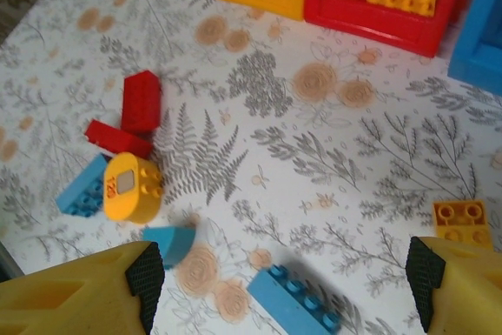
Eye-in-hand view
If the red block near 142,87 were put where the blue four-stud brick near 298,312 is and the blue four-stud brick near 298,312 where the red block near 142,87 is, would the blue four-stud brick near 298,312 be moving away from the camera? Yes.
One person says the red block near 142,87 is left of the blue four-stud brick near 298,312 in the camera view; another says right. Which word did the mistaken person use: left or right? Right.
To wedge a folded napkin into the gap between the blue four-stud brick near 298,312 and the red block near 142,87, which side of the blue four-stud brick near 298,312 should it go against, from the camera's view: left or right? Left.
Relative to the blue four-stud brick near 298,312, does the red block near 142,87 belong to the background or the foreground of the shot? The background.
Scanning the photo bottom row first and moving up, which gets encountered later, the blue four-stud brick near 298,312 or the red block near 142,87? The red block.
